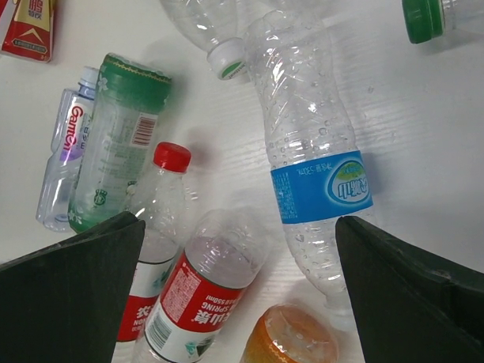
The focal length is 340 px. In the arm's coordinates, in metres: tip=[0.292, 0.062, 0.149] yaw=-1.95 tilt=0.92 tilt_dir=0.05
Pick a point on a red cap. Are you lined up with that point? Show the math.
Red cap: at (172, 156)
Going straight down, the gripper lands at: (298, 197)
Gap right in the image ≈ -0.122 m
Gap up in the image ≈ 0.025 m
Image right, in the arm's axes = (cos(yaw), sin(yaw)) = (cos(-1.95), sin(-1.95)) = (-0.370, -0.929)
Image up, in the arm's axes = (-sin(yaw), cos(yaw)) = (0.929, -0.370)
Move = gap right × image right + gap up × image up = -0.122 × (-0.370, -0.929) + 0.025 × (0.929, -0.370) = (0.068, 0.104) m
New position = tip + move = (0.292, 0.062) + (0.068, 0.104) = (0.360, 0.166) m
Distance to move = √(0.068² + 0.104²) = 0.124 m
Lined up (within 0.02 m)? 0.124 ≥ 0.02, so no
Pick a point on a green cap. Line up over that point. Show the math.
Green cap: at (421, 7)
Going straight down, the gripper lands at: (298, 197)
Gap right in the image ≈ 0.067 m
Gap up in the image ≈ 0.114 m
Image right, in the arm's axes = (cos(yaw), sin(yaw)) = (cos(-1.95), sin(-1.95)) = (-0.370, -0.929)
Image up, in the arm's axes = (-sin(yaw), cos(yaw)) = (0.929, -0.370)
Move = gap right × image right + gap up × image up = 0.067 × (-0.370, -0.929) + 0.114 × (0.929, -0.370) = (0.081, -0.104) m
New position = tip + move = (0.292, 0.062) + (0.081, -0.104) = (0.373, -0.042) m
Distance to move = √(0.081² + (-0.104)²) = 0.132 m
Lined up before the move (within 0.02 m)? 0.132 ≥ 0.02, so no
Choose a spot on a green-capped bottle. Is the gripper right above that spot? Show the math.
Green-capped bottle: at (133, 86)
Going straight down, the gripper lands at: (298, 197)
Gap right in the image ≈ -0.153 m
Gap up in the image ≈ 0.086 m
Image right, in the arm's axes = (cos(yaw), sin(yaw)) = (cos(-1.95), sin(-1.95)) = (-0.370, -0.929)
Image up, in the arm's axes = (-sin(yaw), cos(yaw)) = (0.929, -0.370)
Move = gap right × image right + gap up × image up = -0.153 × (-0.370, -0.929) + 0.086 × (0.929, -0.370) = (0.137, 0.110) m
New position = tip + move = (0.292, 0.062) + (0.137, 0.110) = (0.429, 0.172) m
Distance to move = √(0.137² + 0.110²) = 0.176 m
Lined up (within 0.02 m)? 0.176 ≥ 0.02, so no
